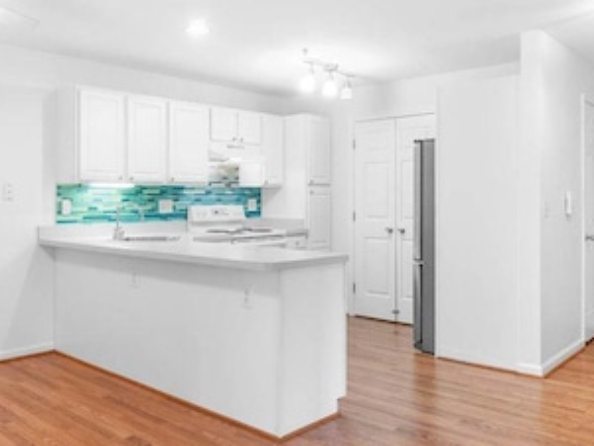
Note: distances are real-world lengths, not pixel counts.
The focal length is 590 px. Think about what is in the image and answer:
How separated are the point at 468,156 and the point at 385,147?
5.42ft

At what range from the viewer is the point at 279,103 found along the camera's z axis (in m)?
7.24

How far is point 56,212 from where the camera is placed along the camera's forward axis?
4.73m

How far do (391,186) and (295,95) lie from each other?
163cm

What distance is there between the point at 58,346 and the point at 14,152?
1.64m

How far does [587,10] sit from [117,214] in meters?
3.79

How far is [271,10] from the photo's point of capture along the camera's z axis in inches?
156

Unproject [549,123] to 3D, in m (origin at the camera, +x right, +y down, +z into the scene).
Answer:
(1.77, -0.70, 4.79)

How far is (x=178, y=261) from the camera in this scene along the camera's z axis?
3.44m

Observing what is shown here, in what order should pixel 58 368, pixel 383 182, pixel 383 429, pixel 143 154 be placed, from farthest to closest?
pixel 383 182
pixel 143 154
pixel 58 368
pixel 383 429

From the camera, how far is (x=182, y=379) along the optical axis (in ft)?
11.6

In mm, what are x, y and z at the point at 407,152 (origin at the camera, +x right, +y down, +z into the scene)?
(1058, -691, 6388)

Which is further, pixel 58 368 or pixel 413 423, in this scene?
pixel 58 368

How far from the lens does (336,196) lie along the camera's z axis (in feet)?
22.6

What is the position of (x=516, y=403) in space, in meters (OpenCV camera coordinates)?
(1.31, 1.12, 3.90)

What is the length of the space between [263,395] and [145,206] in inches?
117

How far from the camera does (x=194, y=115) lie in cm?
558

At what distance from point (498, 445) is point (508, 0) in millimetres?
2628

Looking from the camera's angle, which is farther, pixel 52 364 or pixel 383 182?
pixel 383 182

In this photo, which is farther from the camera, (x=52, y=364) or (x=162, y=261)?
(x=52, y=364)

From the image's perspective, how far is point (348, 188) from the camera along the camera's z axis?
6.77 meters

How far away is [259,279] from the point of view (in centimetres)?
315

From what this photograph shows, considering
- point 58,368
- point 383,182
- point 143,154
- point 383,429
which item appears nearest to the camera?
point 383,429
